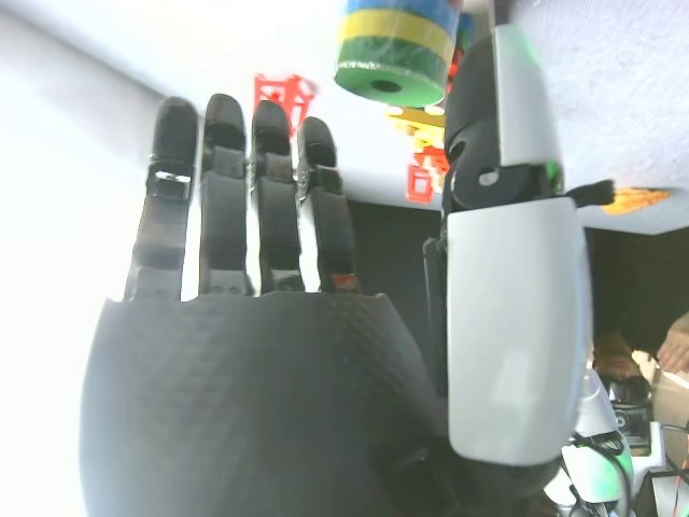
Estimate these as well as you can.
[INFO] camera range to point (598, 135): 0.253 meters
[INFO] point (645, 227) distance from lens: 0.534 meters
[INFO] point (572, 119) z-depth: 0.236 meters
